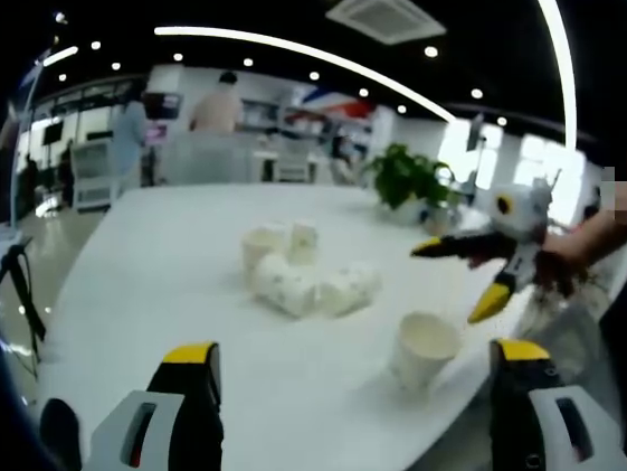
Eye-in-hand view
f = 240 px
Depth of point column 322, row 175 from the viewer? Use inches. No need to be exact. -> roughly 129 in
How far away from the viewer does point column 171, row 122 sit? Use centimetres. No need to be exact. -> roughly 238 cm
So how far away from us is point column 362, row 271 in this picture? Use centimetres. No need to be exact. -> roughly 37 cm
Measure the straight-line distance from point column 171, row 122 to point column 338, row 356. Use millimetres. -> roughly 3231 mm
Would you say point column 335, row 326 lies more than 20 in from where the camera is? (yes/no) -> no
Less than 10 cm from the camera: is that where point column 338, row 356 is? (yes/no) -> no
